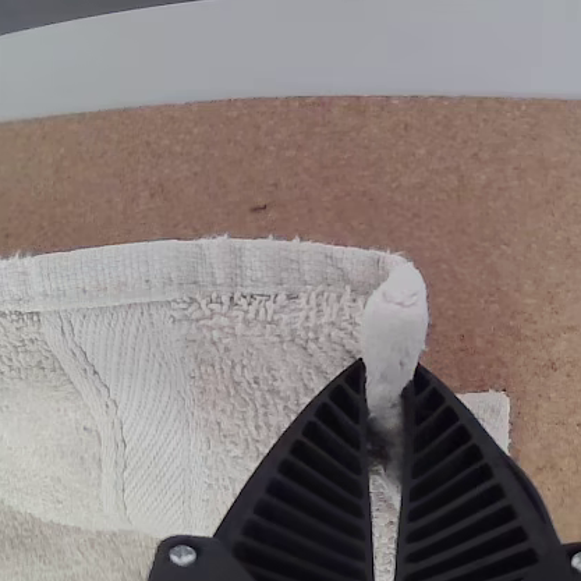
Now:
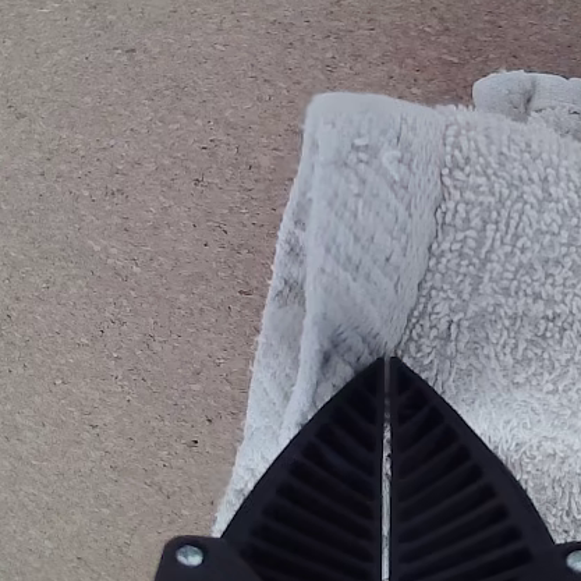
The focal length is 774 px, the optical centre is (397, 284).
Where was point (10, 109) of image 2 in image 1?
out of view
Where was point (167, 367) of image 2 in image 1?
out of view
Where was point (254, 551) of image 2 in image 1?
on the gripper
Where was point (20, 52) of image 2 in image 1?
out of view
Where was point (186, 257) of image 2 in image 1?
out of view
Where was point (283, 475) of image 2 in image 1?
on the gripper
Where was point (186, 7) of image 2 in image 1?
out of view
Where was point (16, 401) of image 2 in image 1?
out of view
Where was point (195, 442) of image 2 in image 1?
out of view
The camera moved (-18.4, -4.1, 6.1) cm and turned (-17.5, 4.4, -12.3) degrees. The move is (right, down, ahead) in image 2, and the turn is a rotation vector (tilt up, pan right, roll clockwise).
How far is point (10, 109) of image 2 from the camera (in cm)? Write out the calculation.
In image 1: out of view, so can't triangulate
Depth ≈ 17.3 cm
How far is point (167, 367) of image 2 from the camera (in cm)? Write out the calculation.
In image 1: out of view, so can't triangulate
Depth ≈ 17.6 cm
